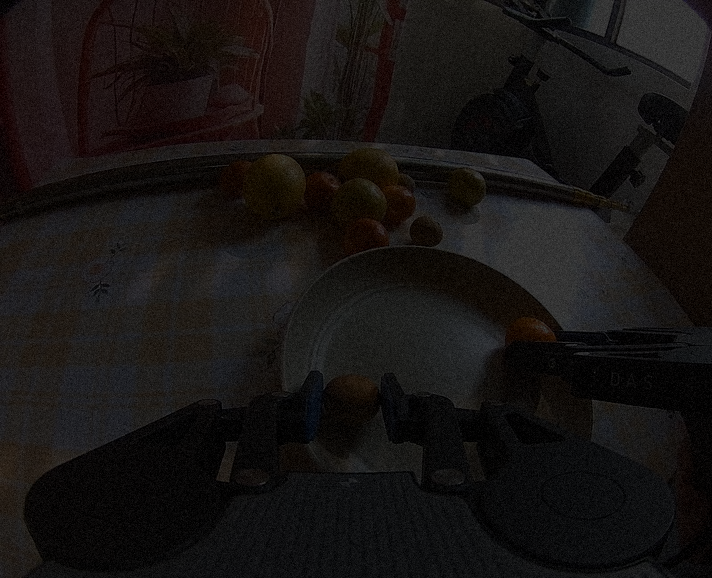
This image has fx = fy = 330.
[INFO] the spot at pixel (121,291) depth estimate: 20 cm
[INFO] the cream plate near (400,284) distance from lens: 24 cm
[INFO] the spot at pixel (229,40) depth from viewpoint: 46 cm
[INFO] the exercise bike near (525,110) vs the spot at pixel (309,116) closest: The spot at pixel (309,116)
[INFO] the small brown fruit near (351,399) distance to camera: 14 cm
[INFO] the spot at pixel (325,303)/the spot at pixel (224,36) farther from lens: The spot at pixel (224,36)
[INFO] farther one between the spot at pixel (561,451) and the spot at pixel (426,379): The spot at pixel (426,379)
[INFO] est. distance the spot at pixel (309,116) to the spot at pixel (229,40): 34 cm
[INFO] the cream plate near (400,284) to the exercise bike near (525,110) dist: 117 cm
